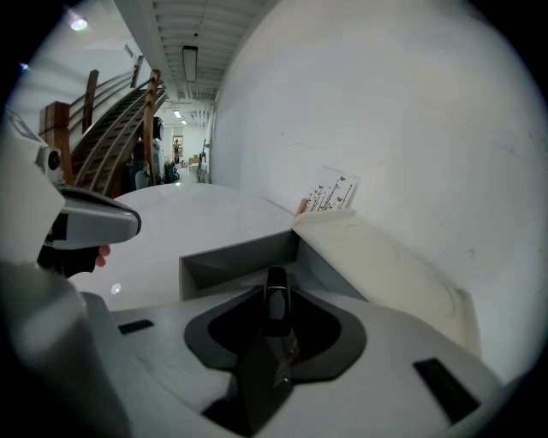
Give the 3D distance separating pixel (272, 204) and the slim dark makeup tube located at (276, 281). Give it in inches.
11

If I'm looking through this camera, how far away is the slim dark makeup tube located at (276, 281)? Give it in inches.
5

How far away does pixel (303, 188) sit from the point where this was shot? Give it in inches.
12

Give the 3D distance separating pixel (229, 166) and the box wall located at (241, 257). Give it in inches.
43

